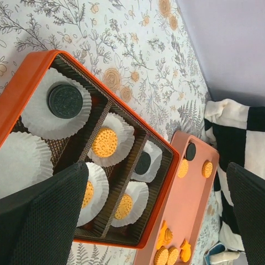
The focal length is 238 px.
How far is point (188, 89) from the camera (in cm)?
59.4
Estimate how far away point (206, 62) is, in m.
0.632
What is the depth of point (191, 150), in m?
0.585
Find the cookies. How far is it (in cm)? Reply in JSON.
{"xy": [105, 141], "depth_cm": 38.2}
